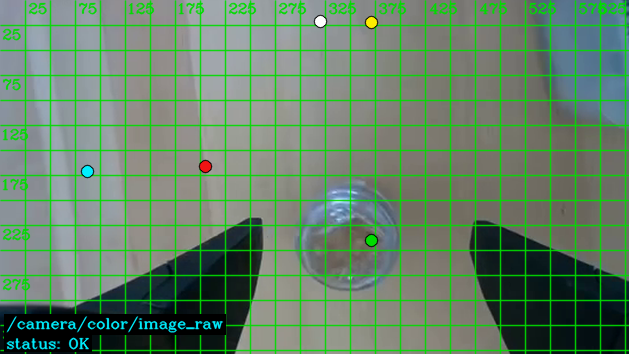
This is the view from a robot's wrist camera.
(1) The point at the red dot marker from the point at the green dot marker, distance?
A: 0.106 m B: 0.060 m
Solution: A: 0.106 m
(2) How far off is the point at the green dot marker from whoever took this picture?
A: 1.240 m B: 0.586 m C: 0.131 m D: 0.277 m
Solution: C: 0.131 m
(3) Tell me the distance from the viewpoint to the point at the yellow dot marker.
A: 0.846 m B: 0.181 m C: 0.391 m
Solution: B: 0.181 m
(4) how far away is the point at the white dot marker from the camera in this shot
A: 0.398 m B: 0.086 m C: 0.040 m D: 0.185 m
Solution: D: 0.185 m
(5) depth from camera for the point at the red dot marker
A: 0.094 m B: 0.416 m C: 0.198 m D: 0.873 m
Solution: C: 0.198 m
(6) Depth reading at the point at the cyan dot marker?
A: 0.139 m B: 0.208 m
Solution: B: 0.208 m
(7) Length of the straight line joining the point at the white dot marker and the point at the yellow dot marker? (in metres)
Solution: 0.026 m.
